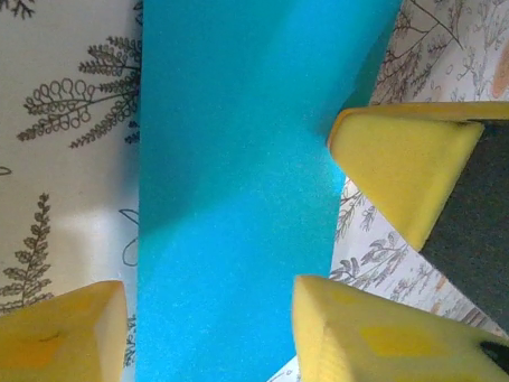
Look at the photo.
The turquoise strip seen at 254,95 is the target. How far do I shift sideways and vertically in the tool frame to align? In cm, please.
You'd move 1.2cm right and 3.3cm up.
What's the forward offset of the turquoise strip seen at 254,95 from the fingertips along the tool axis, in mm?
About 36mm, forward only.
